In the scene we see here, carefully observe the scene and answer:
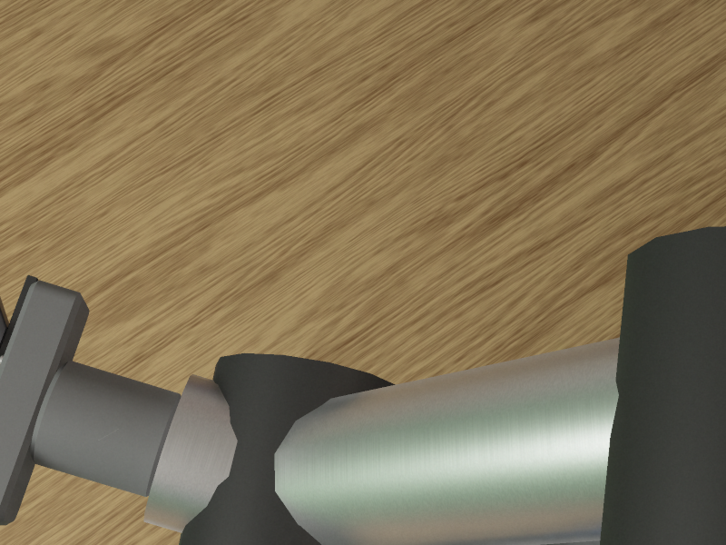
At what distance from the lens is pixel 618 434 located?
0.432m

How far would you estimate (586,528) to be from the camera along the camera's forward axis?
46.6 centimetres

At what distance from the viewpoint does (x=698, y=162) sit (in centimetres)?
189.2

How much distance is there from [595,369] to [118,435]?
0.263 metres

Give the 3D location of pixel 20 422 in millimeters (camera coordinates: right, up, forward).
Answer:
(-178, -78, 595)

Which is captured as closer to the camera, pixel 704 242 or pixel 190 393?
pixel 704 242

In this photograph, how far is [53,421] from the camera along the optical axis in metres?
0.592

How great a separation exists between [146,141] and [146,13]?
24.2 centimetres

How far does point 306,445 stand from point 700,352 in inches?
8.83

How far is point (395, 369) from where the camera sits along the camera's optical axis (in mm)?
1787

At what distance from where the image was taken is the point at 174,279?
6.013 ft

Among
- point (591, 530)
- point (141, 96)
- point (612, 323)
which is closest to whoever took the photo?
point (591, 530)

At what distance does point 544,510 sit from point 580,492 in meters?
0.023

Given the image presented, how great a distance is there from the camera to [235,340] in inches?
70.94

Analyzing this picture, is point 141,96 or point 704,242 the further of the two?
point 141,96

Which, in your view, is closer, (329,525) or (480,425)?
(480,425)

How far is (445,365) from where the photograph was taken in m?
1.788

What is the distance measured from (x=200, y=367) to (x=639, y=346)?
1409 mm

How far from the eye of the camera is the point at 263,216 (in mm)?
1865

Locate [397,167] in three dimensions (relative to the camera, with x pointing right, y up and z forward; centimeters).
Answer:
(5.8, 17.3, 189.1)

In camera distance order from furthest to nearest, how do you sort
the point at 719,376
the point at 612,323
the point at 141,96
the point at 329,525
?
the point at 141,96, the point at 612,323, the point at 329,525, the point at 719,376

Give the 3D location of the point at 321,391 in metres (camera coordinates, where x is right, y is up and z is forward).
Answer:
(-0.021, -0.061, 0.590)

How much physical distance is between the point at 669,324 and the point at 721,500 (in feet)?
0.222
